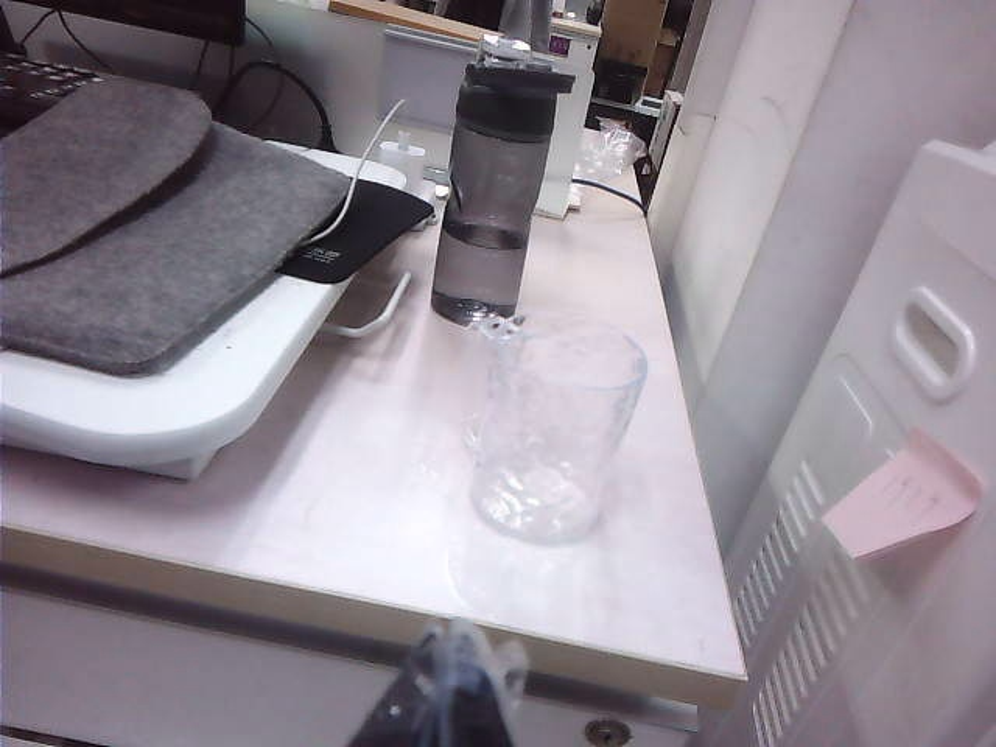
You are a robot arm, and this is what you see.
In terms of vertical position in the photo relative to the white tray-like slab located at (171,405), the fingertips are further down.
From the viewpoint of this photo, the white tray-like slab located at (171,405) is 320 millimetres away.
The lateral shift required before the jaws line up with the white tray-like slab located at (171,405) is 146 millimetres to the left.
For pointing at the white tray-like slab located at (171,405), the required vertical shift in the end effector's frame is down.
